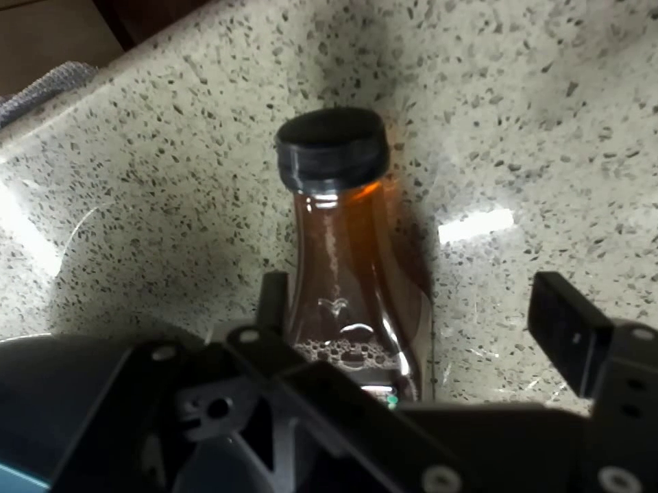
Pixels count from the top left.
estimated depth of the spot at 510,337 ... 0.252 metres
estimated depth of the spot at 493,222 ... 0.219 metres
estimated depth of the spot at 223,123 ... 0.225 metres
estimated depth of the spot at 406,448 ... 0.075 metres
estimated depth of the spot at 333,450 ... 0.081 metres
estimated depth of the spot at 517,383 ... 0.268 metres
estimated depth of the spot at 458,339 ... 0.261 metres
